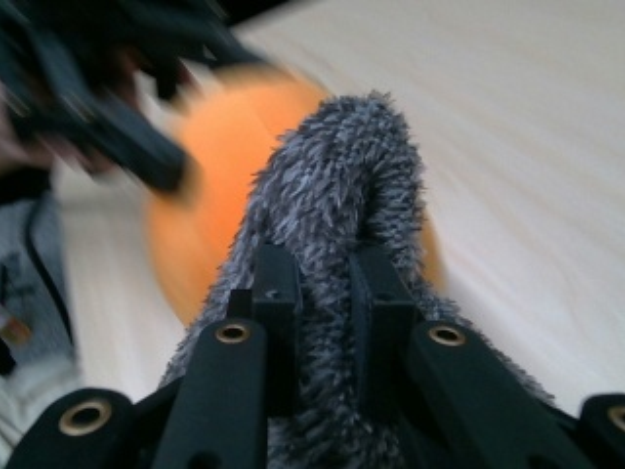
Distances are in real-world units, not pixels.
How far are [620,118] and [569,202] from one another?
88 mm

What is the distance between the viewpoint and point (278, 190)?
0.318ft

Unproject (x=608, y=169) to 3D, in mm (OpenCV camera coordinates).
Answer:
(176, -39, 270)

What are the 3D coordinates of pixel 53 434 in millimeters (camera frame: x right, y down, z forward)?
(-32, 25, 49)

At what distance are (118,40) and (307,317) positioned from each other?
0.170 meters

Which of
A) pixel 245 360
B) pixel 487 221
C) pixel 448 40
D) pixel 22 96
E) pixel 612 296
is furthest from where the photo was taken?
pixel 448 40

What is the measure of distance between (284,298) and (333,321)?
1.6 cm

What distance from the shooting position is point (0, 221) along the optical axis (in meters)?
1.477

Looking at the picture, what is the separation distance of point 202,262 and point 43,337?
1.214 meters

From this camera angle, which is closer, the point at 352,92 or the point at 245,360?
the point at 245,360

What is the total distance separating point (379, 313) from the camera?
0.072m

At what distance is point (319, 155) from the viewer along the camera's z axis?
0.321ft

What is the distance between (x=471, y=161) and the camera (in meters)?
0.295

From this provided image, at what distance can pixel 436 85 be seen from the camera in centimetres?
36.2

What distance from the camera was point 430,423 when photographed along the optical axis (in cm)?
6.4

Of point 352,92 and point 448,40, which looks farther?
point 448,40

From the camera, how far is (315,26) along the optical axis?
48.5cm

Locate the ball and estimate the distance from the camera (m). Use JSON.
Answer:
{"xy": [211, 167], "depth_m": 0.133}
